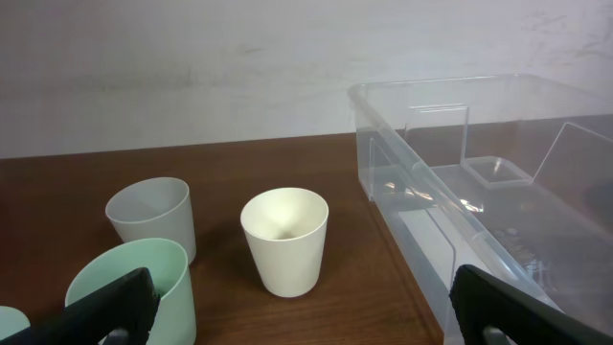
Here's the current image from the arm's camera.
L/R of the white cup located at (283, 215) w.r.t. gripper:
left
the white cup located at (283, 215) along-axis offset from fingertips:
8 inches
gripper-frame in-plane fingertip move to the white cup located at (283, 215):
1 inch to the left; 4 inches down
